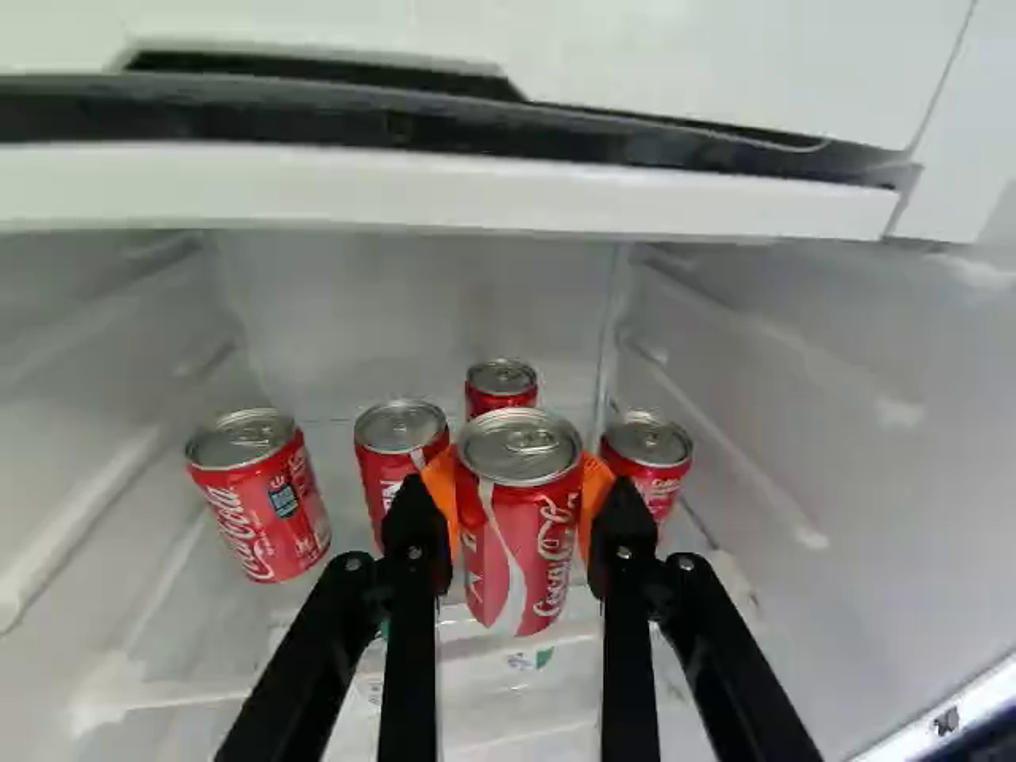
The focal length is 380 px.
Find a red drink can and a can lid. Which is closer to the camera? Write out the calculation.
Red drink can: pixel (499, 381), depth: about 29.0 cm
Can lid: pixel (510, 445), depth: about 16.2 cm
Comparison: 16.2 < 29.0
Closer: can lid
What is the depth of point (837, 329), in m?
0.19
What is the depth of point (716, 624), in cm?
10.3
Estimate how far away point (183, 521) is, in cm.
27.0
